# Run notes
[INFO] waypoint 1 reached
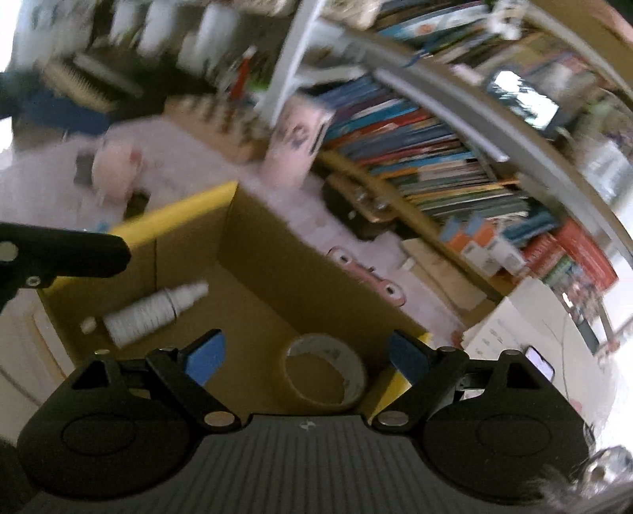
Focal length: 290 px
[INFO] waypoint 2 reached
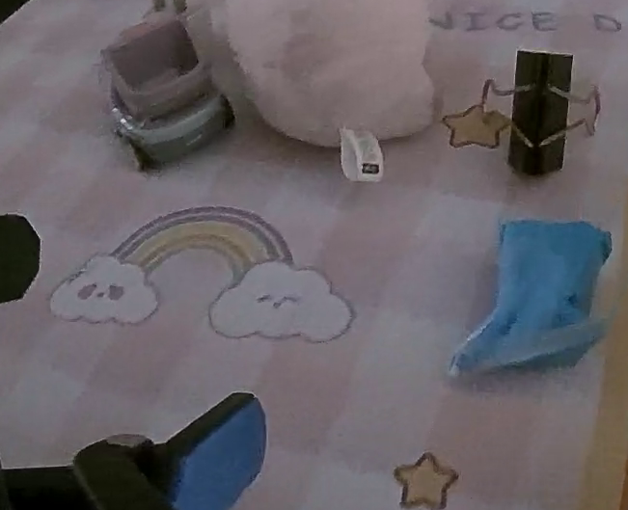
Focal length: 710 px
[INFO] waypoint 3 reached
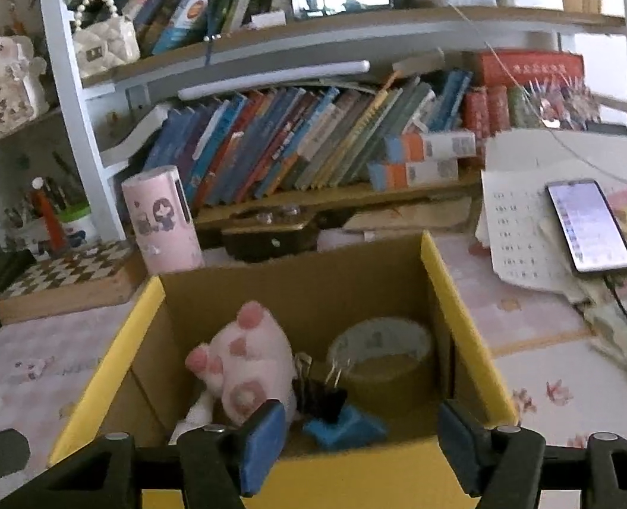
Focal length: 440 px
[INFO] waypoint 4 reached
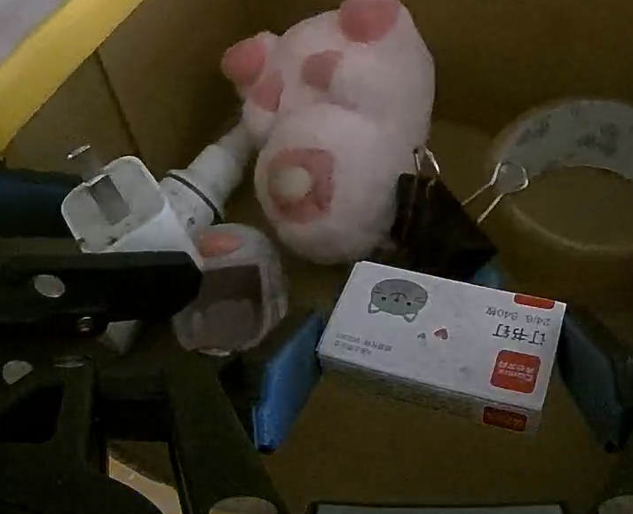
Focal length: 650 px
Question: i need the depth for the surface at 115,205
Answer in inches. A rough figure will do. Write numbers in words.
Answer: six inches

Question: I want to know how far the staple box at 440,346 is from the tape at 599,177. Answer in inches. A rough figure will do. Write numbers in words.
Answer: seven inches

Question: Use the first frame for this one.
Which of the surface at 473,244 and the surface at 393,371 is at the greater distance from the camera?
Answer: the surface at 473,244

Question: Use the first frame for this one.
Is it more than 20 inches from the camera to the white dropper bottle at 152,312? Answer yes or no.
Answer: no

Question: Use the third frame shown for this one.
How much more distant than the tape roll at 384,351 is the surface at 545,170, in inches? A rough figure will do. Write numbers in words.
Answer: six inches

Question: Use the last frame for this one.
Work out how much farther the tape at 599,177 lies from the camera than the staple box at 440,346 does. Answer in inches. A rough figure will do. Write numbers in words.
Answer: five inches

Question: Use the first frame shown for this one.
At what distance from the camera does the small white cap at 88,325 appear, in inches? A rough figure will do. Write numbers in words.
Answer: nine inches

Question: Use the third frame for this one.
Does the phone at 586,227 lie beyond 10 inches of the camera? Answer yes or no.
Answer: yes

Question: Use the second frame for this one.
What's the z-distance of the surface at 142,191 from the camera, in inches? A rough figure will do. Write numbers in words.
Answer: eleven inches

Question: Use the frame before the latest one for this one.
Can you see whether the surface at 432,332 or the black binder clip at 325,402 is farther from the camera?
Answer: the surface at 432,332

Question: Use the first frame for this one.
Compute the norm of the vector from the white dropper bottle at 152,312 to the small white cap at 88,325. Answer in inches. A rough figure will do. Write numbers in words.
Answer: three inches

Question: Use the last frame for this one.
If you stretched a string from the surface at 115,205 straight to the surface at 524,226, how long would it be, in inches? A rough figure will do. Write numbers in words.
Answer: five inches

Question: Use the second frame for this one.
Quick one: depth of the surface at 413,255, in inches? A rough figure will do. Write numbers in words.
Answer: nine inches

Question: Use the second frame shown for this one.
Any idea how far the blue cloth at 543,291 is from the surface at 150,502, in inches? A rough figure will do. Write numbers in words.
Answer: five inches

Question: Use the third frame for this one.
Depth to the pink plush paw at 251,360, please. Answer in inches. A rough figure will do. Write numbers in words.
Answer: thirteen inches

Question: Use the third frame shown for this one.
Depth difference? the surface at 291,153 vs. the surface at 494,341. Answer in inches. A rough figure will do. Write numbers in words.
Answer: fourteen inches

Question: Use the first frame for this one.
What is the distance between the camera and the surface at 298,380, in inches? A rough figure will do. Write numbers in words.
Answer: eleven inches

